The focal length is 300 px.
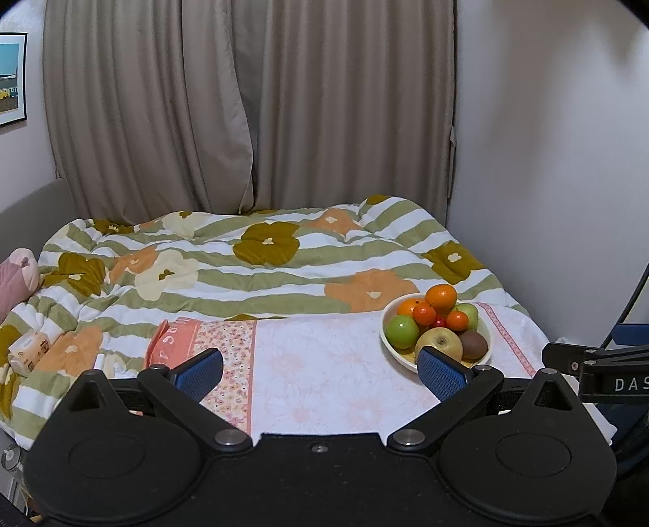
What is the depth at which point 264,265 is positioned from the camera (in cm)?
105.8

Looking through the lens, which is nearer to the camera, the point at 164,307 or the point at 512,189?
the point at 164,307

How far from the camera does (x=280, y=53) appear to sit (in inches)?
42.47

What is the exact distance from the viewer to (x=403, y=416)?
0.373 meters

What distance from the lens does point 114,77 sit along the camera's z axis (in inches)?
38.59

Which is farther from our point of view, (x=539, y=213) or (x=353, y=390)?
(x=539, y=213)

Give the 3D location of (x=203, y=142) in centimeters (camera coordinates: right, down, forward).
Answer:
(-52.0, -62.5, 118.5)

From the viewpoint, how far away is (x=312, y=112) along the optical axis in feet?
4.191

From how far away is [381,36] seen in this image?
1051 millimetres

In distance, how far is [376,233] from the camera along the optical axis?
127.5 centimetres

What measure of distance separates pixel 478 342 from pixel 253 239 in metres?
0.939

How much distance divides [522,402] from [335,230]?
121.0cm

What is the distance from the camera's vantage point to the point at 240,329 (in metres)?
0.525

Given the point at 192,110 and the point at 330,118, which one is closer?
the point at 192,110

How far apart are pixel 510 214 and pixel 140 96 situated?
68.73 inches

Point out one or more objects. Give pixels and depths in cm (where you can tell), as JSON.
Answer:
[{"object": "cream bowl", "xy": [385, 317], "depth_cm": 50.4}, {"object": "tissue pack", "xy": [29, 350]}, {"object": "pale pink flowered cloth", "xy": [325, 365], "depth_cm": 45.7}, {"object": "pink cushion", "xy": [16, 279]}]

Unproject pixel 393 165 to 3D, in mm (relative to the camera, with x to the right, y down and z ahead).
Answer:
(390, -612, 1486)

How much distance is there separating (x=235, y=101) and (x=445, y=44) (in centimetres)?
106.2
